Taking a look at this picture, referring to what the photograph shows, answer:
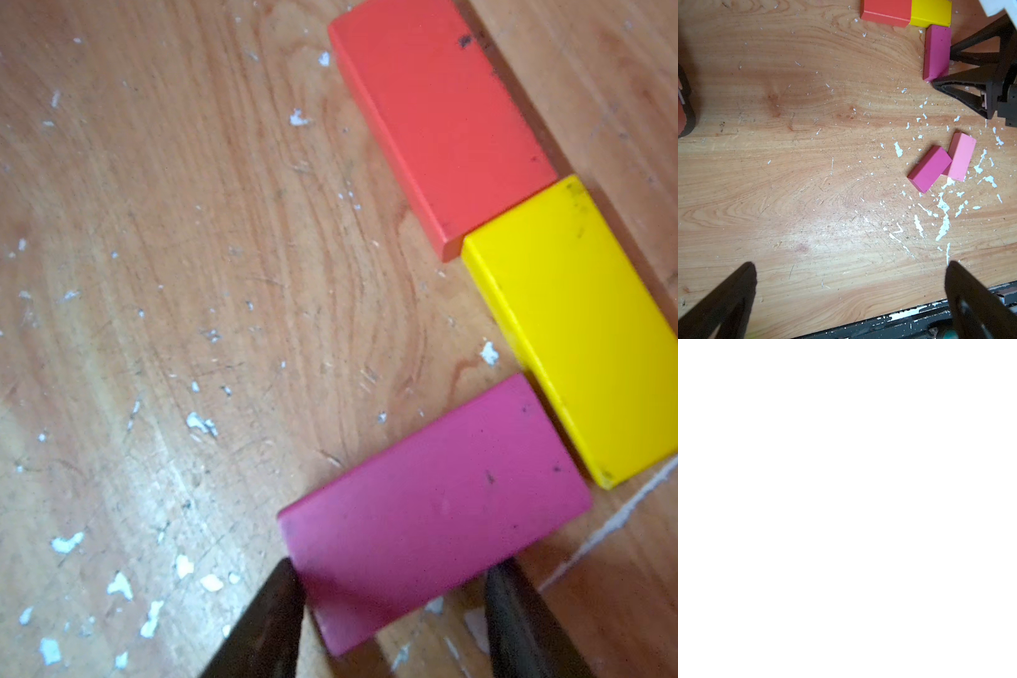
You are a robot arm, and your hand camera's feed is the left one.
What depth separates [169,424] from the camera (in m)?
0.122

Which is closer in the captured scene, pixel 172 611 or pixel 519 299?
pixel 519 299

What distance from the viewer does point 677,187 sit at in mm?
99

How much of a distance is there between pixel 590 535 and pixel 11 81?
0.213 m

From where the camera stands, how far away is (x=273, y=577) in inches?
3.49

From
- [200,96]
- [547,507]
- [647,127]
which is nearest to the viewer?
[547,507]

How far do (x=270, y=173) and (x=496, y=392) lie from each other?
8.6 centimetres

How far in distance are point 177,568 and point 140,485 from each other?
0.074 ft

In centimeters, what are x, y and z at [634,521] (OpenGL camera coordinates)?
(7.0, -4.0, -9.1)

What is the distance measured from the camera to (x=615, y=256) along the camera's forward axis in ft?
0.286

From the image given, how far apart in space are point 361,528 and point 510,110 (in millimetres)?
96

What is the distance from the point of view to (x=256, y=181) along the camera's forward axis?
0.416 feet

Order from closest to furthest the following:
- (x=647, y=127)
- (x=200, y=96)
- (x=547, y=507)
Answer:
(x=547, y=507) → (x=647, y=127) → (x=200, y=96)

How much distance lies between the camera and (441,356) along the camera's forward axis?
0.107m

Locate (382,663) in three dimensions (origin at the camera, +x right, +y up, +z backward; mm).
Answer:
(11, -73, -101)

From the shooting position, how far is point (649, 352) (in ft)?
0.272

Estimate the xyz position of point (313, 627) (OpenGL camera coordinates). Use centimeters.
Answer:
(-0.5, -6.6, -10.5)

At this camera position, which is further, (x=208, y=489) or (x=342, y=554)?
(x=208, y=489)

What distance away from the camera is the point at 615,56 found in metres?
0.108

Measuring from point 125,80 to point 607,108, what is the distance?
0.144 m

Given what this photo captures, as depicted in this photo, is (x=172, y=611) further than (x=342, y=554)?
Yes

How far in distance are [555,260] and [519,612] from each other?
67 millimetres

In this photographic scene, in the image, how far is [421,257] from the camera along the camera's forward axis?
0.112m
